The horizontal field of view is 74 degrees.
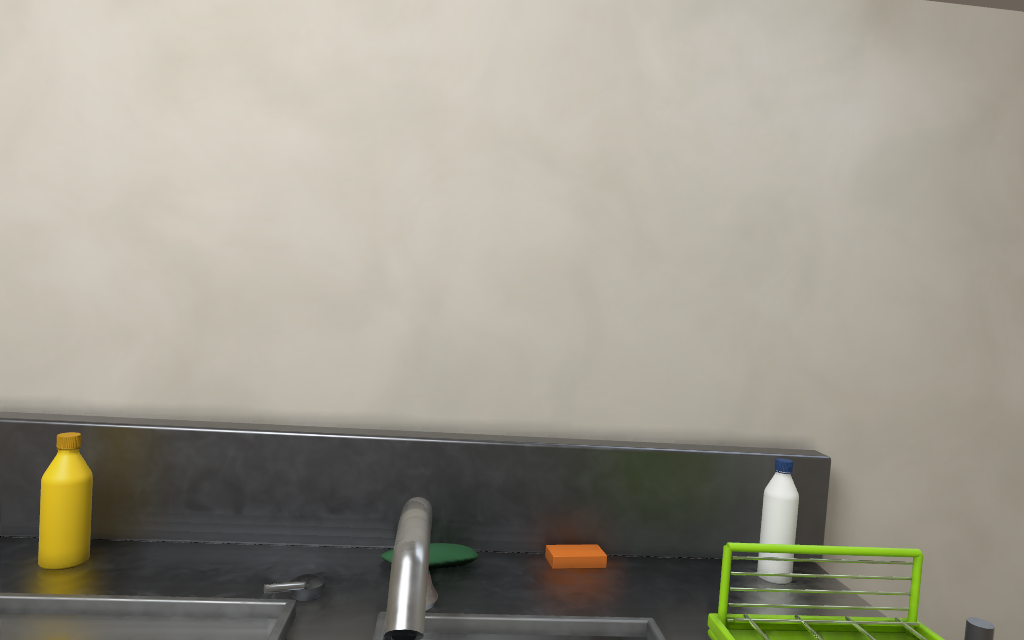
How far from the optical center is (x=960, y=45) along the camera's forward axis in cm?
177.5

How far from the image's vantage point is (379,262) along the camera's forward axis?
1666 mm

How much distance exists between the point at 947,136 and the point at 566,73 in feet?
3.348

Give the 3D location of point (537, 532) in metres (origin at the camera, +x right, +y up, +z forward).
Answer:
(0.061, -0.511, 1.634)

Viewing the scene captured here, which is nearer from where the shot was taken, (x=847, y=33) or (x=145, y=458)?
(x=145, y=458)

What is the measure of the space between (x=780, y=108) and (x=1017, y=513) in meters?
1.280

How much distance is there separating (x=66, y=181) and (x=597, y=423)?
55.04 inches

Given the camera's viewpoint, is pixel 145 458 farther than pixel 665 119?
No

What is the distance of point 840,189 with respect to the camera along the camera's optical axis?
5.791 feet

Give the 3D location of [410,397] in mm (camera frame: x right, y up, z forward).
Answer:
(-252, -192, 1690)

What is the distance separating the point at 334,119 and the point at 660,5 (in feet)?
2.806

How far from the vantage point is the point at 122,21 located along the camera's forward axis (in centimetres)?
158.4

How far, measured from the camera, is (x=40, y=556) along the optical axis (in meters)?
1.382

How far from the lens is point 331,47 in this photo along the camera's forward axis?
163.0 centimetres

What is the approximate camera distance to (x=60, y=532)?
1376 millimetres

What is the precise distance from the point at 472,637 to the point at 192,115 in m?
1.315

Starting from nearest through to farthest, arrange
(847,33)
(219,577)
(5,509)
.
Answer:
(219,577), (5,509), (847,33)

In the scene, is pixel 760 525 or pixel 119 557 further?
pixel 760 525

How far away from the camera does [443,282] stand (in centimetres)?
168.3

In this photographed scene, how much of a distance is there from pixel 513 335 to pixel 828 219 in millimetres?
873

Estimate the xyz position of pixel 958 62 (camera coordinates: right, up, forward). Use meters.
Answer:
(1.166, 0.673, 1.777)

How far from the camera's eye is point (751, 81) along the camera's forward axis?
1729 mm

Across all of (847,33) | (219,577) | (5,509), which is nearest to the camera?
(219,577)
